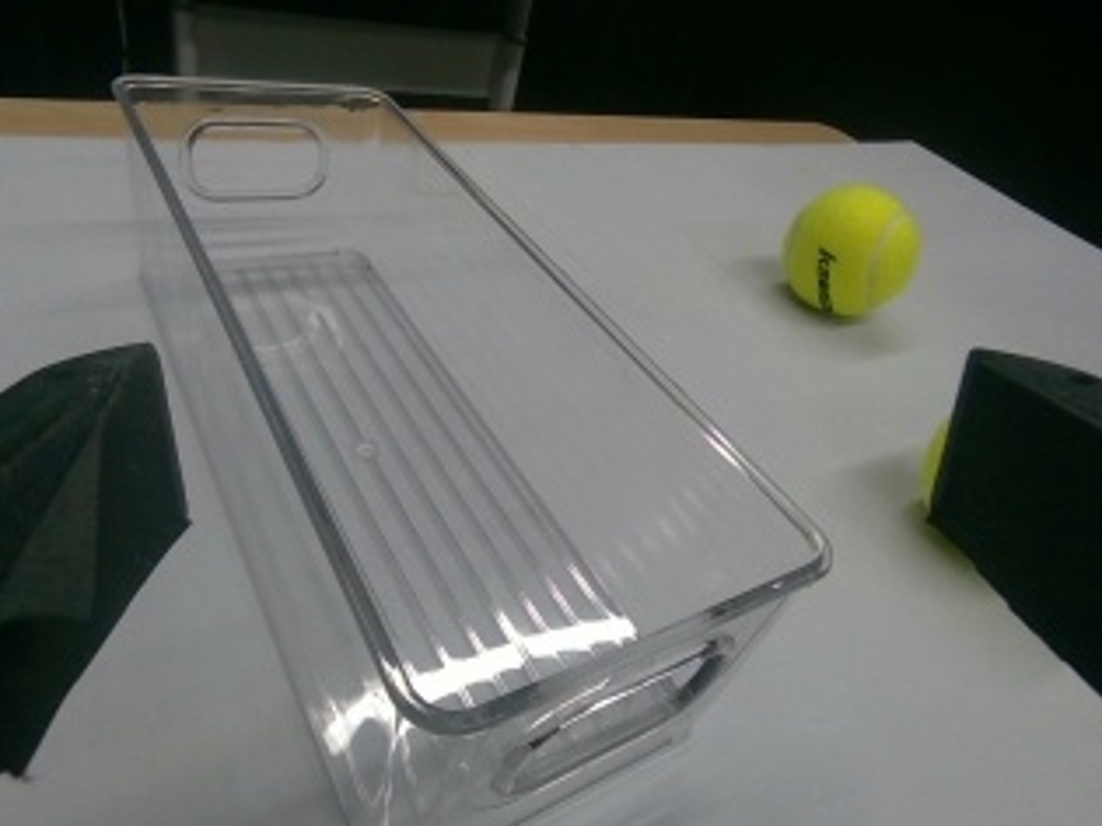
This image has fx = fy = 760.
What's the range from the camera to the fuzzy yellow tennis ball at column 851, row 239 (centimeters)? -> 37.3 cm
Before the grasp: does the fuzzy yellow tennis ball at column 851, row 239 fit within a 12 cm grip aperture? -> yes
